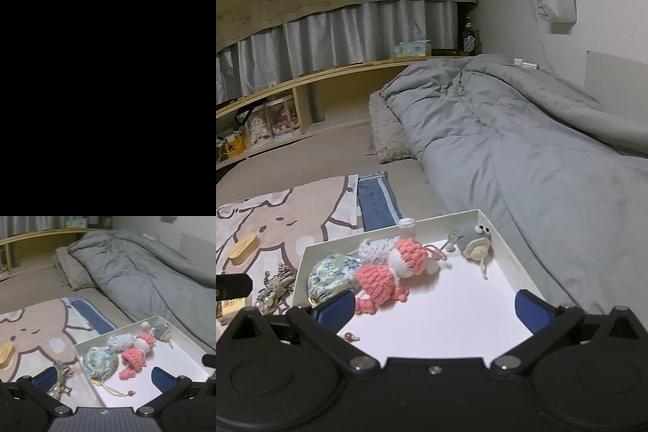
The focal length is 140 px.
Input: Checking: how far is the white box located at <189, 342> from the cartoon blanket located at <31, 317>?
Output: ~56.1 cm
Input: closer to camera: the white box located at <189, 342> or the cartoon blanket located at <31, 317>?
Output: the white box
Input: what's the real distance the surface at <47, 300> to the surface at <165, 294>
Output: ~53.1 cm
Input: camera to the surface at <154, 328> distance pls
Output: ~48.4 cm
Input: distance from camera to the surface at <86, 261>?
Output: ~71.1 cm
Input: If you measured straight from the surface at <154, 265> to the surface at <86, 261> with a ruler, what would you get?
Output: ~35.2 cm
